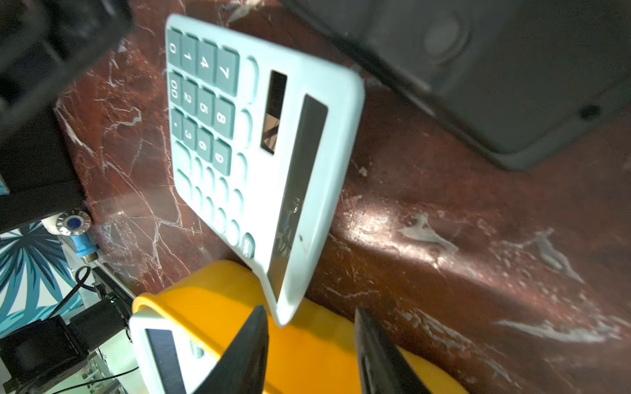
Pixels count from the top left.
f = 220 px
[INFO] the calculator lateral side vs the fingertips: Left
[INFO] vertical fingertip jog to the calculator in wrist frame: Up 3.0 in
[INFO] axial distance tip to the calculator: 1.6 in
